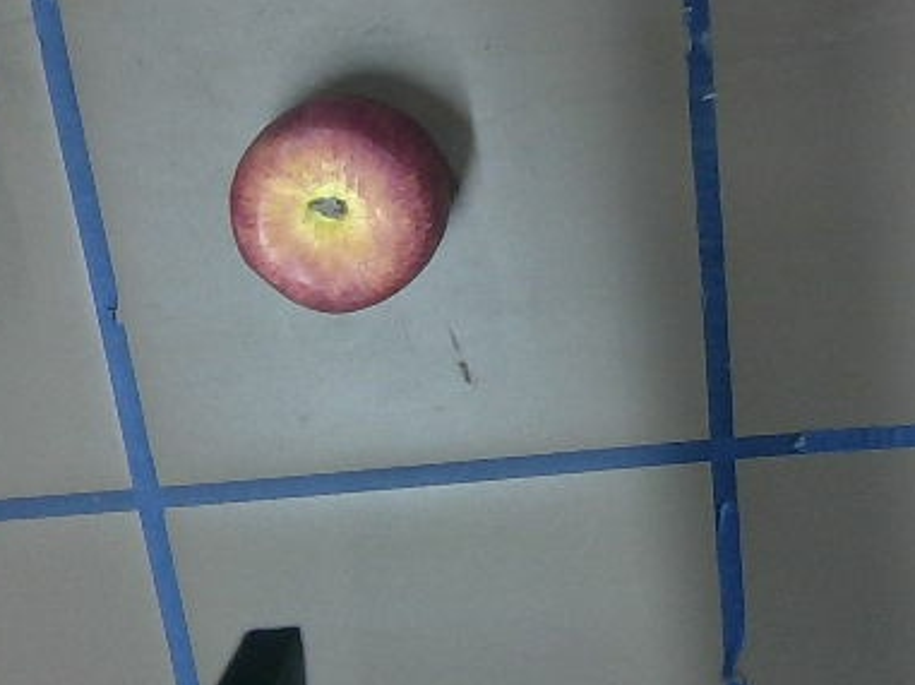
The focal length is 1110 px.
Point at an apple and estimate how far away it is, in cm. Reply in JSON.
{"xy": [344, 183], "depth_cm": 36.8}
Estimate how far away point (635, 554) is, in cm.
47.8
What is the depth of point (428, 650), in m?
0.492
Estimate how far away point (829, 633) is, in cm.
49.0
